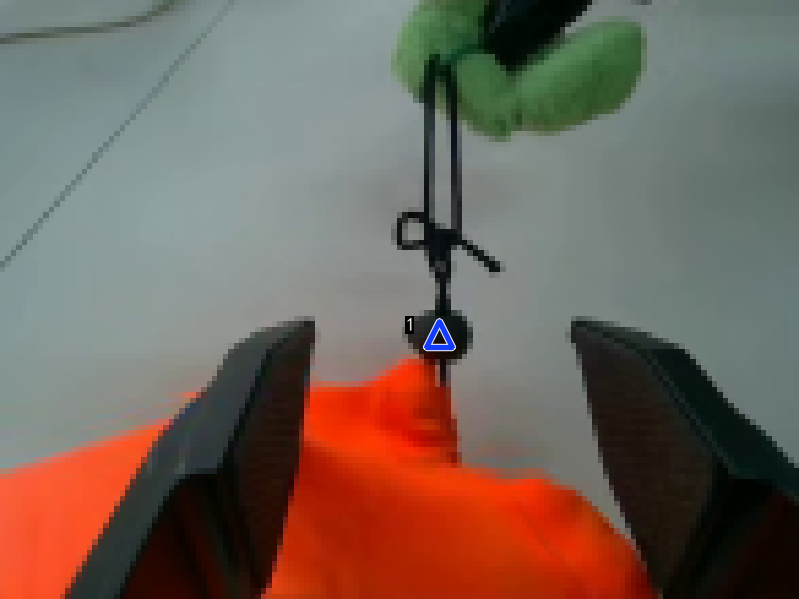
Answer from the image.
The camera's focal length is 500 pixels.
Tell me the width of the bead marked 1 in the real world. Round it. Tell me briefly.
I'd estimate 2 cm.

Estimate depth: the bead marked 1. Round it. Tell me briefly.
13 cm.

